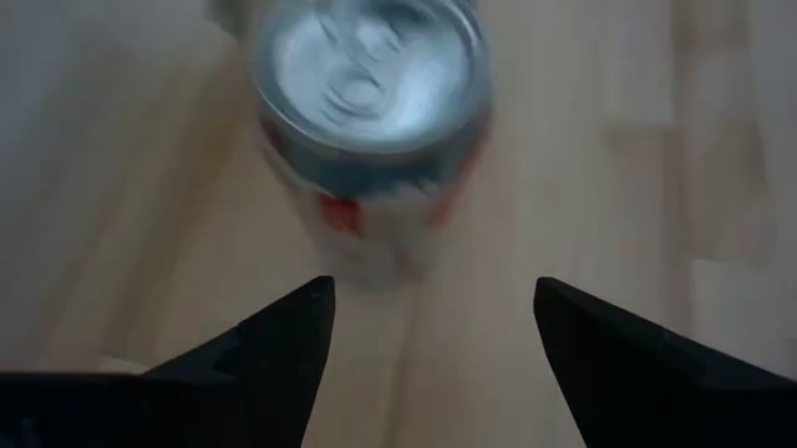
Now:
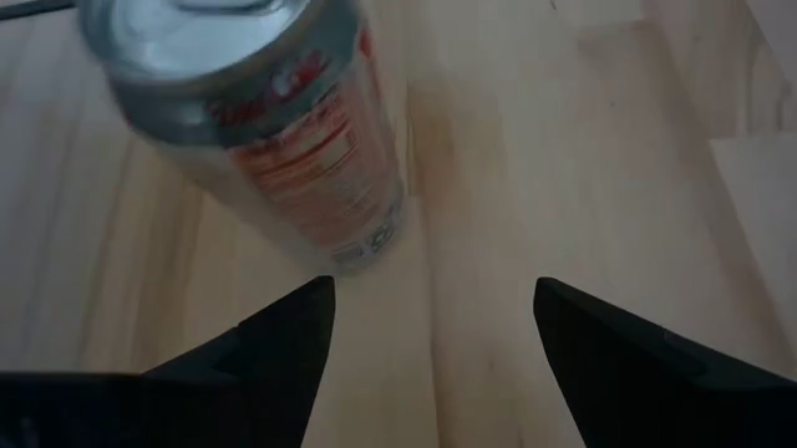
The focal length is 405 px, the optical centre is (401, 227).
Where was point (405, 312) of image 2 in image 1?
[388, 329]
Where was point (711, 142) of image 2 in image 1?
[693, 260]
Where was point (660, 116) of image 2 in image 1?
[661, 221]
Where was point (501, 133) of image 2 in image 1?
[520, 192]
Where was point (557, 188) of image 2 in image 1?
[553, 258]
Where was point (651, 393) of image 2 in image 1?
on the gripper
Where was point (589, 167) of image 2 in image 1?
[587, 248]
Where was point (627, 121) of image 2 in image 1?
[631, 216]
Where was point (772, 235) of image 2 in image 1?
hidden
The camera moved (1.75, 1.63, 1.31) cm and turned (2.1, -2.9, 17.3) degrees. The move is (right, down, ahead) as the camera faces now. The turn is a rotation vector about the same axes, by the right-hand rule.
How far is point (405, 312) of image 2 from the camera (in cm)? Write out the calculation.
Match in image 1: (388, 329)
Lens distortion: small
Without the rotation = (388, 329) rotated by (-2.1, 2.9, -17.3) degrees = (442, 341)
Disparity in x = 442 − 405 = 37 px
Pixels from centre = 442 − 401 = 41 px
Depth = (focal length × move right − pixels from centre × move ahead) ÷ disparity = (405 × 1.75 − 41 × 1.31) ÷ 37 = (708.75 − 53.71) ÷ 37 = 655.04 ÷ 37 = 17.7 cm
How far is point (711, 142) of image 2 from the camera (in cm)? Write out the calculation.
Match in image 1: (693, 260)
Lens distortion: small
Without the rotation = (693, 260) rotated by (-2.1, 2.9, -17.3) degrees = (724, 181)
Disparity in y = 181 − 142 = 39 px
Pixels from centre = 181 − 227 = -46 px
Depth = (focal length × move down − pixels from centre × move ahead) ÷ disparity = (405 × 1.63 − (-46) × 1.31) ÷ 39 = (660.15 − (-60.26)) ÷ 39 = 720.41 ÷ 39 = 18.5 cm
